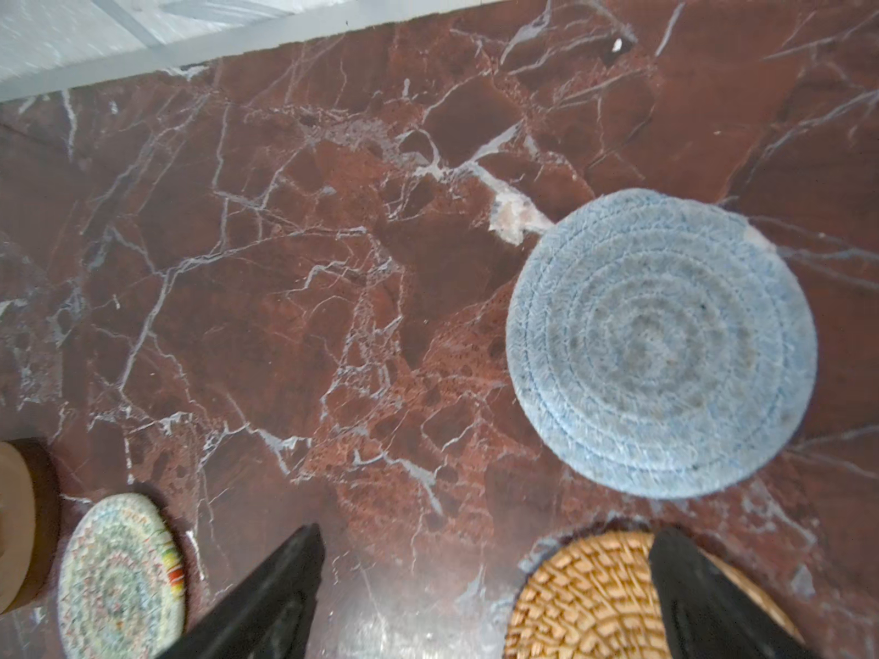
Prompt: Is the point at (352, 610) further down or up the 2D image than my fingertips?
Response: Down

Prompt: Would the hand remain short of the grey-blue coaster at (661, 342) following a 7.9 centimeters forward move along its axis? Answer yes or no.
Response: No

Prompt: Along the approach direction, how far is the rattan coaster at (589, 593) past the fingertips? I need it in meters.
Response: 0.021 meters

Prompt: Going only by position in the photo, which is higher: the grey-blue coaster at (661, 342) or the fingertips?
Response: The grey-blue coaster at (661, 342)

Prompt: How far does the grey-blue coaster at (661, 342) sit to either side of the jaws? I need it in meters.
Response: Right 0.069 meters

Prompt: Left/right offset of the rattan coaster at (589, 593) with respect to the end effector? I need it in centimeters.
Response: Right 4.2 centimeters

